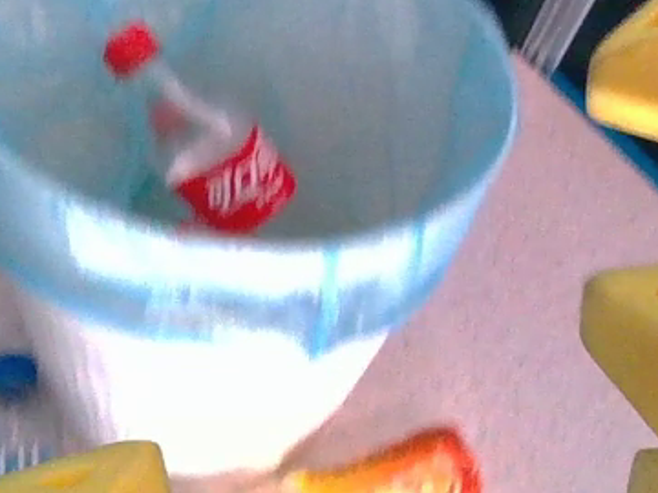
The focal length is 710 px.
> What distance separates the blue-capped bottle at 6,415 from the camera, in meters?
Somewhere near 0.459 m.
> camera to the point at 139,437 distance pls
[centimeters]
Approximately 41.0 cm.
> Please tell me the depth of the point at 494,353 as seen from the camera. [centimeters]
Around 60.8 cm.
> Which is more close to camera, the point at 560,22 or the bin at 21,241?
That's the bin at 21,241.
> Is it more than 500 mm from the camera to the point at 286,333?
No
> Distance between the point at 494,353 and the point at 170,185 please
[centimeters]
Around 32.3 cm.
